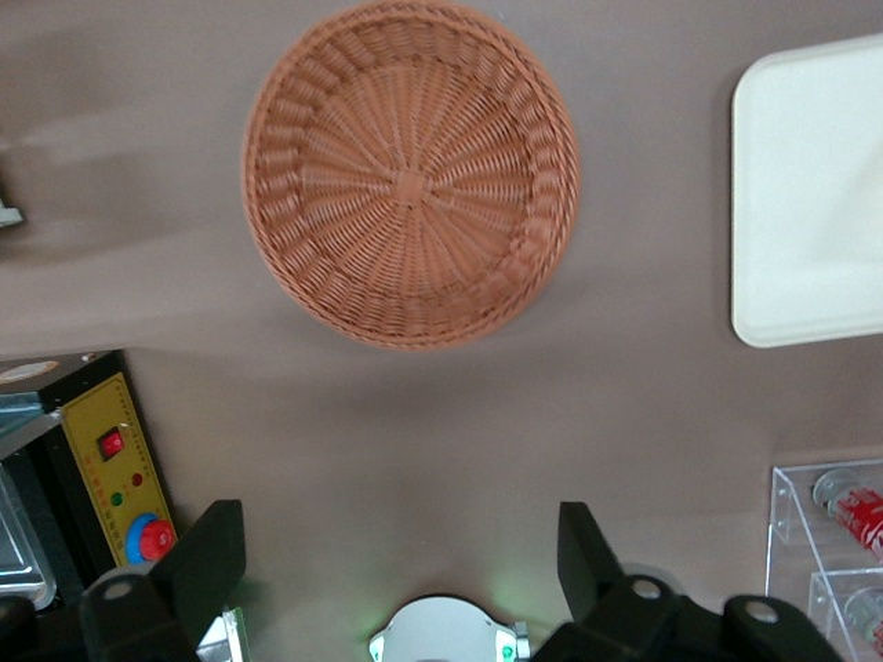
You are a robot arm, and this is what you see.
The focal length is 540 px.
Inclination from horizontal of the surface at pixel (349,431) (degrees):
0
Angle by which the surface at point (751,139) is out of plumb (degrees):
86
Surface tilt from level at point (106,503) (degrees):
89
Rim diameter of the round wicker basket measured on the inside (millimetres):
274
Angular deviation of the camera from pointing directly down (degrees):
18
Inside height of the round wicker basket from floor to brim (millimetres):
46
